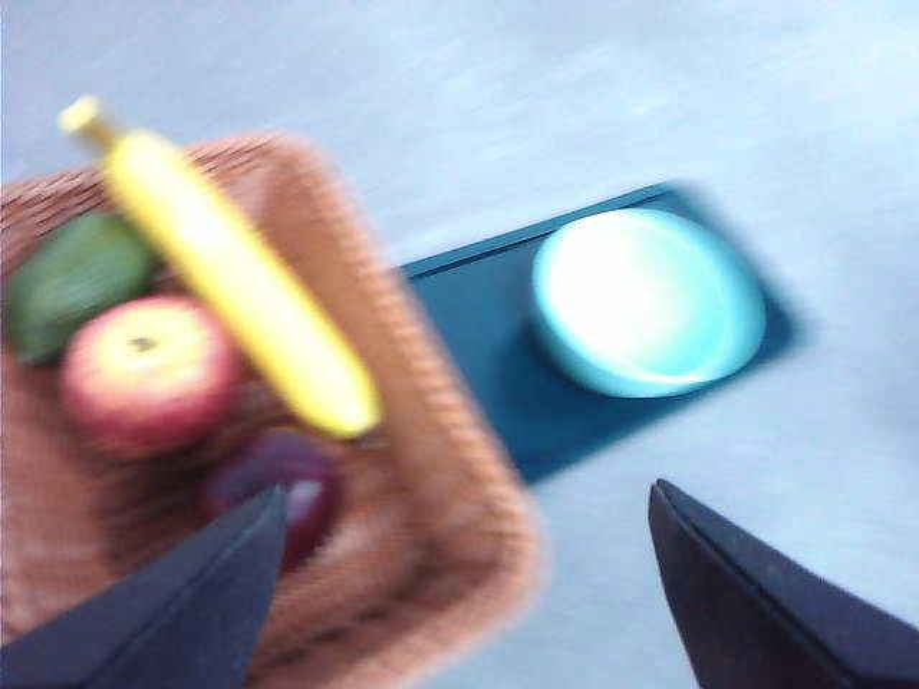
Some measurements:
Prompt: If the image were flipped only top to bottom, which side of the green fruit at pixel (x=73, y=279) would the banana be on, left or right?
Response: Right

Prompt: From the wrist camera's view, on which side of the gripper, left or right, could another object sit while sharing the banana's side?
Response: Left

Prompt: If the gripper moved a little to the right in this view, would it get closer to the green fruit at pixel (x=73, y=279)?
Response: No

Prompt: In the camera's view, shifting the gripper which way, right or left, would widen the sideways gap to the red-orange fruit at pixel (x=142, y=375)?
Response: Right

